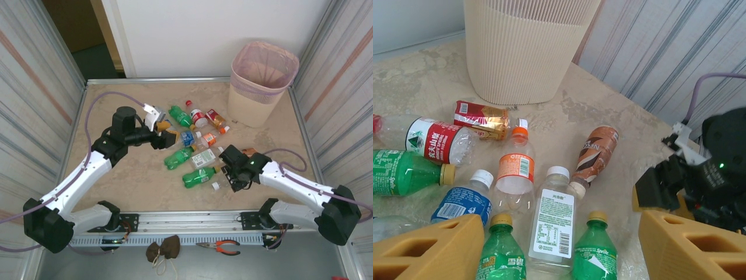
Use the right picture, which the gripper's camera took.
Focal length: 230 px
How far forward until the jaws are level with the white-labelled bottle at (551, 225)?
1: 114 mm 2: 165 mm
2
How far forward until the jaws are level with the green bottle at (595, 256)?
1: 44 mm 2: 89 mm 3: 127 mm 4: 62 mm
3
How far forward until the jaws are level with the red-labelled bottle at (437, 141)?
1: 139 mm 2: 218 mm 3: 341 mm
2
do i go right to grab the white-labelled bottle at (551, 225)?
1: Yes 2: No
2
Work out how much the end effector should move sideways and vertically to point at the green bottle at (595, 256).
1: 48 mm right, then 194 mm down 2: 48 mm right, then 194 mm up 3: 48 mm left, then 194 mm up 4: 48 mm left, then 194 mm down
1
To get the white-labelled bottle at (551, 225) straight ahead of the gripper, up or down in its camera view?
1: up 2: down
2
lateral delta fingertips to the red-labelled bottle at (437, 141)
1: 174 mm left 2: 174 mm right
1
